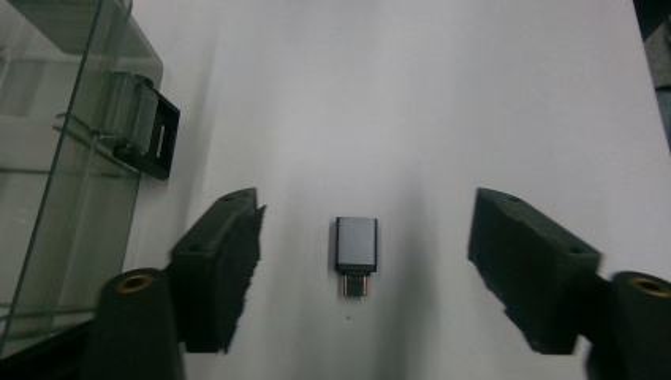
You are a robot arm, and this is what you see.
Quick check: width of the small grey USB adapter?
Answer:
About 1.4 cm
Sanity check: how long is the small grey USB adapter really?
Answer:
About 2.7 cm
